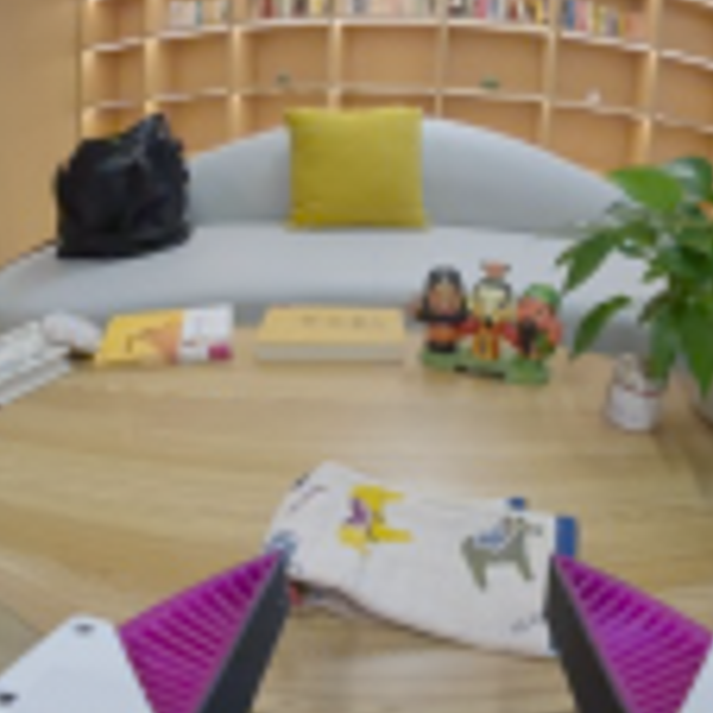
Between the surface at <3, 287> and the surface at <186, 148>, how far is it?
211.8 cm

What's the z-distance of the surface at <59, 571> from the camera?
40.3 cm

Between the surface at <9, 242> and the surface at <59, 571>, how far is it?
273.2 cm

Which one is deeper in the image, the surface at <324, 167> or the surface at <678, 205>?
The surface at <324, 167>

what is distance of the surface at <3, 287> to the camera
118.7 cm

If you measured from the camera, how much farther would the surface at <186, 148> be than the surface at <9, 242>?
55.3 cm

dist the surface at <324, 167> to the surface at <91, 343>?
99.2 cm

